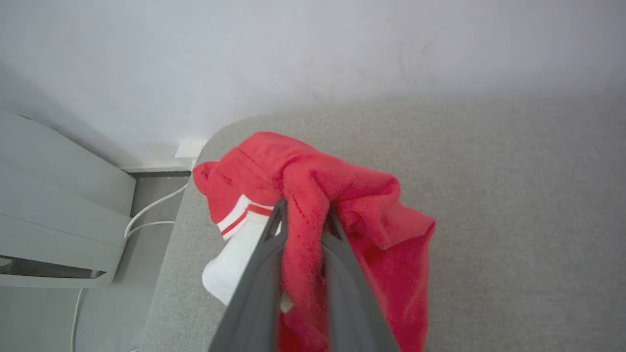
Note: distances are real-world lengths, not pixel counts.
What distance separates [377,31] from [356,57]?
2.07 inches

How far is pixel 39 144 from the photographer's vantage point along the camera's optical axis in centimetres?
51.8

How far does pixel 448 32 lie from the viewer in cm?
32.9

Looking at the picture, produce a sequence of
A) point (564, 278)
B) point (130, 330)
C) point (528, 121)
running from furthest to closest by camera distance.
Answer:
point (130, 330) > point (528, 121) > point (564, 278)

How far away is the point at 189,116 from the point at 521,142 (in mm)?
636

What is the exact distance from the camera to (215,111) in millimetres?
566

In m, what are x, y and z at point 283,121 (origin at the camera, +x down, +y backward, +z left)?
(-0.070, -0.354, 0.040)

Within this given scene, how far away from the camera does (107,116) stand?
0.61 meters

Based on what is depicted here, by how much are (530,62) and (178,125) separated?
74.0 cm

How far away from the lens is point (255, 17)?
1.158 ft

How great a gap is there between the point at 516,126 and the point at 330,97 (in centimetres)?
29.7

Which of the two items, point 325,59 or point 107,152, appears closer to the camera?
point 325,59

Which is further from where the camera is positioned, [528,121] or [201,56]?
[201,56]

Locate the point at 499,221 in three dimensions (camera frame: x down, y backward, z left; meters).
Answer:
(0.047, -0.217, -0.173)

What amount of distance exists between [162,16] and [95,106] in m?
0.39

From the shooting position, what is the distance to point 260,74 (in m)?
0.45

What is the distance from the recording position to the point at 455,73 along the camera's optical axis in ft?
1.26

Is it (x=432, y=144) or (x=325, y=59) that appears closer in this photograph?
(x=432, y=144)

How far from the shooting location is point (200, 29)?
381mm

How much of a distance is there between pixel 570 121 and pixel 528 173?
0.344ft

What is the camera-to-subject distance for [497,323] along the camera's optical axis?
177 mm

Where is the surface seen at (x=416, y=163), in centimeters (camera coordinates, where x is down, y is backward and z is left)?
(-0.7, -26.8, -11.7)

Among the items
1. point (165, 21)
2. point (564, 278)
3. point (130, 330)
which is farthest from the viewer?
point (130, 330)
